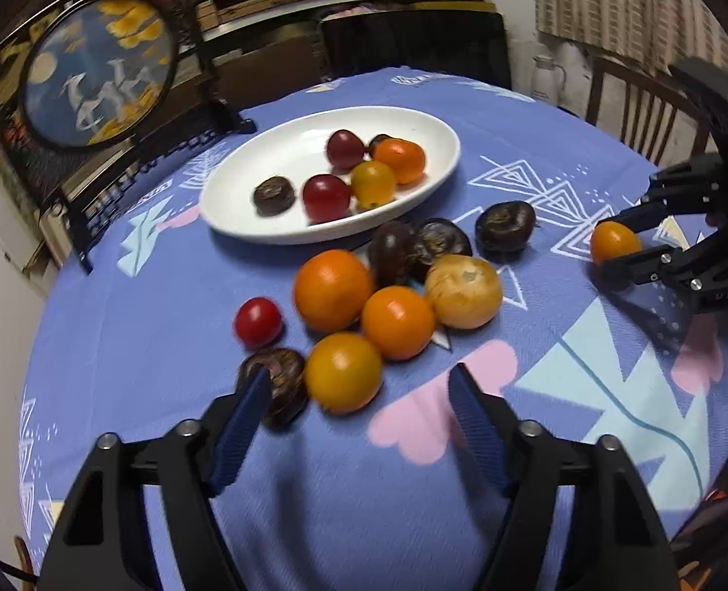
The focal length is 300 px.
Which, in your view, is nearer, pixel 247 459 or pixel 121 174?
pixel 247 459

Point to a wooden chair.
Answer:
[627,107]

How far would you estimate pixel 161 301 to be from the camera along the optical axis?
224 millimetres

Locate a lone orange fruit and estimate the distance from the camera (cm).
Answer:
[613,242], 13.7 cm

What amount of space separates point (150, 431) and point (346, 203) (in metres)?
0.214

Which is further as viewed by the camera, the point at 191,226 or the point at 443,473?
the point at 191,226

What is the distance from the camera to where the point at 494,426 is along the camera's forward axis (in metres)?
0.075

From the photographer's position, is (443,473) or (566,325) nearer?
(443,473)

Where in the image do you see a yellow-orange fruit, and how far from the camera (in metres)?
(342,371), 0.126 metres

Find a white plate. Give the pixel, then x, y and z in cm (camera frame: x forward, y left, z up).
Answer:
(284, 150), at (33.1, 9.7, 17.7)

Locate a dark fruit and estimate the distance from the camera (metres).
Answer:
(284,390), 0.135 metres

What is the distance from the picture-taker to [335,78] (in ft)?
3.337

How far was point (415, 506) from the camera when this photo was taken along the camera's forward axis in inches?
4.30

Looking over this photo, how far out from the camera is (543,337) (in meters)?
0.148

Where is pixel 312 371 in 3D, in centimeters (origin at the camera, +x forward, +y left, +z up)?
(13.0, 2.3, -3.4)

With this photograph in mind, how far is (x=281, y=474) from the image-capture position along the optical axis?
128mm

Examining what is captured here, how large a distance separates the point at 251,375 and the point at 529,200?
0.802 ft

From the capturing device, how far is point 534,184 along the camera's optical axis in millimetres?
235

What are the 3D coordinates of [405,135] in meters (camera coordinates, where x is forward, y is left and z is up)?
(0.307, -0.048, 0.182)

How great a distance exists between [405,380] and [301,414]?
57 mm

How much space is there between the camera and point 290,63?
923 millimetres

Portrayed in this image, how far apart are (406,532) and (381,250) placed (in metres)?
0.144

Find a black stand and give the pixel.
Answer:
(99,72)
